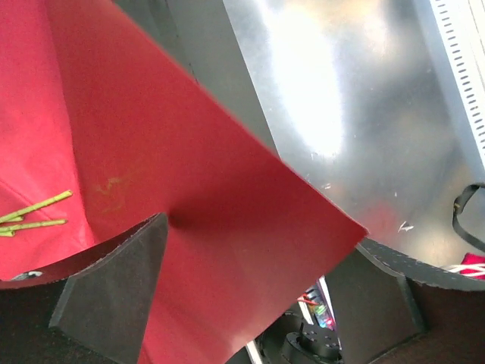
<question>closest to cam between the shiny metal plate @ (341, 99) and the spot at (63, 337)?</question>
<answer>That's the spot at (63, 337).</answer>
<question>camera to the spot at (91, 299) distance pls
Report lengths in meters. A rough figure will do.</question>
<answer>It's about 0.07 meters away.</answer>
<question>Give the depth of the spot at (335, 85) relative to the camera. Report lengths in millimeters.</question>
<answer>417 millimeters or so.</answer>
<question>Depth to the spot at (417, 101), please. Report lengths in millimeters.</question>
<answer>Its depth is about 449 millimeters.</answer>
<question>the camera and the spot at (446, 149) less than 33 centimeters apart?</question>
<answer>no</answer>
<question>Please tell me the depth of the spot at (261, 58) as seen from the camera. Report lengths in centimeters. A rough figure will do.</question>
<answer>Somewhere near 39 centimeters.</answer>
